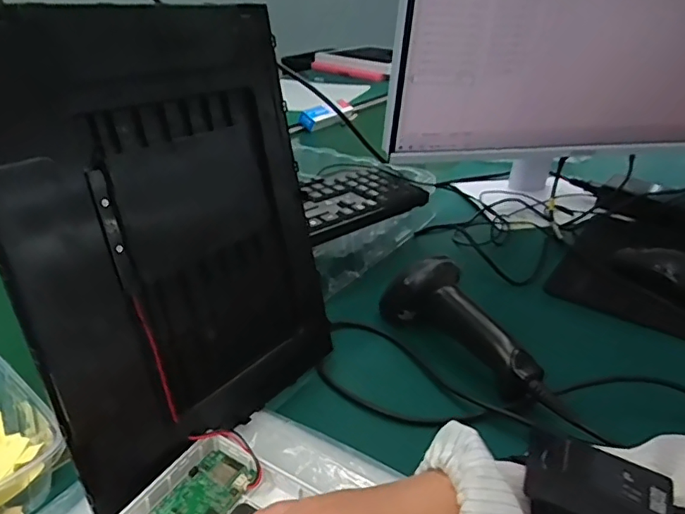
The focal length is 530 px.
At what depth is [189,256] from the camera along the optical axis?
355mm

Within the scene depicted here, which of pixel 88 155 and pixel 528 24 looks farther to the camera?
pixel 528 24

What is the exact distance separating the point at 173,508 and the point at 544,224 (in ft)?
2.002

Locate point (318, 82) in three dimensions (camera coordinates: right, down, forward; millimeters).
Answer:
(-72, -516, 1606)

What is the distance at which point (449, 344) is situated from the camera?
0.501 metres

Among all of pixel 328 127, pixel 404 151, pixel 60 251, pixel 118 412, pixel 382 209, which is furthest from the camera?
pixel 328 127

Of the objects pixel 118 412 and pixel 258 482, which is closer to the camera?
pixel 118 412

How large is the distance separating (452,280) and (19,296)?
36.7 centimetres

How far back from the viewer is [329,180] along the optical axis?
25.82 inches

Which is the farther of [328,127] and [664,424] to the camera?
[328,127]

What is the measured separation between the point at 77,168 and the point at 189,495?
21.5 centimetres

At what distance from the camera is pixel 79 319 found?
0.950ft

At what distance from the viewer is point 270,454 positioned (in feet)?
1.233

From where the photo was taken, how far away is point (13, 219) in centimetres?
25.8

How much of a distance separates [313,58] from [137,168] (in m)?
1.649

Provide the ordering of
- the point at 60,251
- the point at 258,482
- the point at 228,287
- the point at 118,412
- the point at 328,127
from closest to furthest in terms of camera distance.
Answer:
the point at 60,251 < the point at 118,412 < the point at 258,482 < the point at 228,287 < the point at 328,127

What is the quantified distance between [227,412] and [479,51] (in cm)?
48.4

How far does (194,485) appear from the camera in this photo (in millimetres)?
344

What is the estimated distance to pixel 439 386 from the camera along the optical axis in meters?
0.468

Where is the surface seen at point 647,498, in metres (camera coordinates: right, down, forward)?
(0.141, 0.112, 0.254)

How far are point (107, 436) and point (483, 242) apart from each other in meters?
0.538

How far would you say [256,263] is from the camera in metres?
0.412

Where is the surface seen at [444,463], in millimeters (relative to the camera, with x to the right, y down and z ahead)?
(54, 110, 285)
